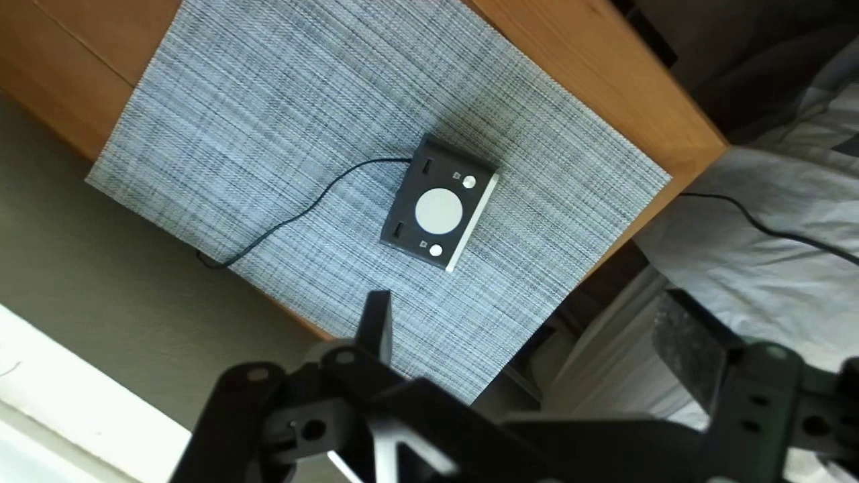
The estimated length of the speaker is 99 millimetres.
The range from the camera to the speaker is 409 millimetres.
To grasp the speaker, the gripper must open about 70 millimetres.
